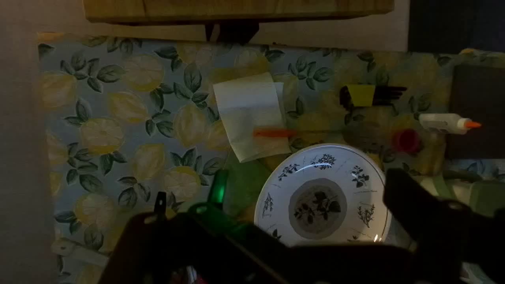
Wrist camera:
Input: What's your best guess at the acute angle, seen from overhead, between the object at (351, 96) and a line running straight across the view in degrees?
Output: 1°
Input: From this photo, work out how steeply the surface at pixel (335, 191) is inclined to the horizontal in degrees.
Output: 1°
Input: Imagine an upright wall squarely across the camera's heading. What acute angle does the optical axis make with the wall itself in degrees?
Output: 14°
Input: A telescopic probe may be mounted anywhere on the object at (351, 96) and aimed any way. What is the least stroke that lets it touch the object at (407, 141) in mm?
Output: 67 millimetres
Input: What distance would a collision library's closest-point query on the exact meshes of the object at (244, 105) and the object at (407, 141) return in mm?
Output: 270 millimetres
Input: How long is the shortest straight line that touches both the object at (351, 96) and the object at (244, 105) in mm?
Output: 138 millimetres
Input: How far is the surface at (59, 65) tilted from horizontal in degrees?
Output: 0°
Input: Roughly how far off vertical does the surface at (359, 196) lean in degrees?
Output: 65°
